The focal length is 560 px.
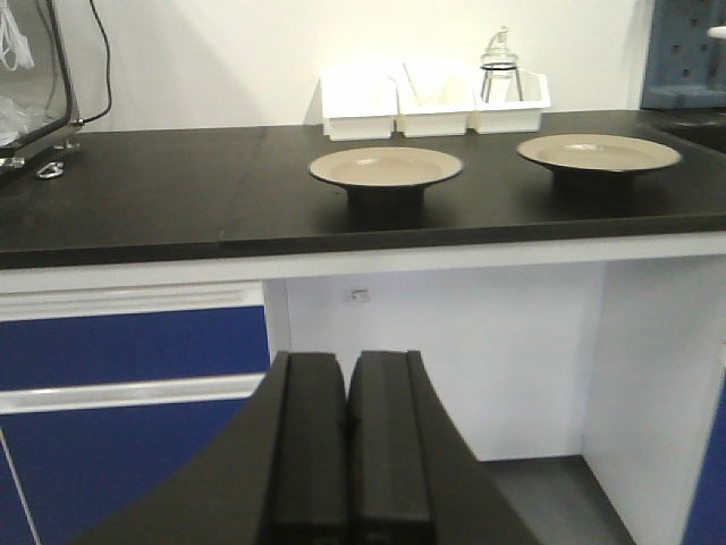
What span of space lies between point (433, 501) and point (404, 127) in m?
1.169

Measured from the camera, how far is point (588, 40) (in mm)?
1347

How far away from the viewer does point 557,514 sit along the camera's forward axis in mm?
1219

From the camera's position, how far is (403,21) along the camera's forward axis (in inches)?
51.58

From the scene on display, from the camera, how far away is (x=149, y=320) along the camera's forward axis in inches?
29.80

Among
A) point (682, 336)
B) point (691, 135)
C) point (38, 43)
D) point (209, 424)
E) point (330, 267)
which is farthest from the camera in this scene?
point (691, 135)

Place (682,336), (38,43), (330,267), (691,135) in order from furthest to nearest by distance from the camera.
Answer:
1. (691,135)
2. (38,43)
3. (682,336)
4. (330,267)

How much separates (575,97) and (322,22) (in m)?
0.647

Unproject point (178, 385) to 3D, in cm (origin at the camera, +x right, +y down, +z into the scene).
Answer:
(-24.1, 19.4, 79.8)

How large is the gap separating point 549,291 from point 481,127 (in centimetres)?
37.4

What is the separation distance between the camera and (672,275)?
36.85 inches

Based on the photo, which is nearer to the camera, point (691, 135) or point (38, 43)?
point (38, 43)

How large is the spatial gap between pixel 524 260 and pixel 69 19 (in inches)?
44.86

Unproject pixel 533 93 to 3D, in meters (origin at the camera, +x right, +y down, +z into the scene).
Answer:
(0.397, -0.333, 1.212)

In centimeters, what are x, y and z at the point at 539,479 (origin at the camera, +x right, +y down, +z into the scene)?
(44.0, 53.4, 130.7)

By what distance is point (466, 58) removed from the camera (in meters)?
1.351

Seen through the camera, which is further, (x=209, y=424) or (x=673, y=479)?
(x=673, y=479)

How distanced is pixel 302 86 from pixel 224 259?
2.494ft

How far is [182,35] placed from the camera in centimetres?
129.7

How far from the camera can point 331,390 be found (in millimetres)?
105

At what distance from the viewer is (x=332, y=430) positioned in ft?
0.307

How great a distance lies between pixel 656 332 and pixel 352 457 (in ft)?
3.478

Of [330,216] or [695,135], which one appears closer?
[330,216]
